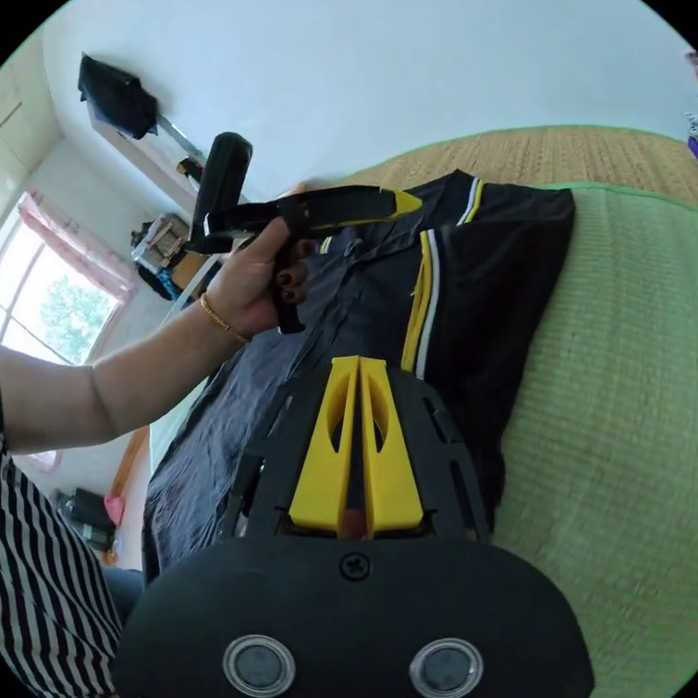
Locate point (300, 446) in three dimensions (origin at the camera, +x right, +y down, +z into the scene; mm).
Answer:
(-15, 30, 75)

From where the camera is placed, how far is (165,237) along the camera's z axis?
218.3 centimetres

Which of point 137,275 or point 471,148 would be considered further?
point 137,275

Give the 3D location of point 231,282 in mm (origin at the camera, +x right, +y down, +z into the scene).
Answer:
(-99, -57, 204)

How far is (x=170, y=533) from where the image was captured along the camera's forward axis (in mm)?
318

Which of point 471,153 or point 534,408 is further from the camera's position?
point 471,153

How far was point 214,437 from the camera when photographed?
16.22 inches

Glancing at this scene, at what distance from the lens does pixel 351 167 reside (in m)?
0.836

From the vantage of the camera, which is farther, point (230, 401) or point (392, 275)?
point (230, 401)

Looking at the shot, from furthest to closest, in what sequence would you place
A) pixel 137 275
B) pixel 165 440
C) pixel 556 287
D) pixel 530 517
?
pixel 137 275 > pixel 165 440 > pixel 556 287 > pixel 530 517

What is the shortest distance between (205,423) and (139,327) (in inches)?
138.57

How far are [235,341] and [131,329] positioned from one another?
3803 millimetres

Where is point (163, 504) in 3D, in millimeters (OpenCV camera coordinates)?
(-377, 301, 380)

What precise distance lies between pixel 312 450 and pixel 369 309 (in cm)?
28.6

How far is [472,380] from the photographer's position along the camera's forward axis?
19.9cm

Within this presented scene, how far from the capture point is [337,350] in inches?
13.14

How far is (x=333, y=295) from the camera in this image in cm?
41.5

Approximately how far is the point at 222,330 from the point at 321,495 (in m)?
0.201

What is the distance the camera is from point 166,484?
0.413m

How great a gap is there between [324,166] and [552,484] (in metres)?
1.145

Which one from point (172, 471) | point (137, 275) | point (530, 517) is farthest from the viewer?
point (137, 275)

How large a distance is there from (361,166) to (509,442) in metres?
0.977

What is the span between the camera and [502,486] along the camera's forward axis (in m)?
0.146
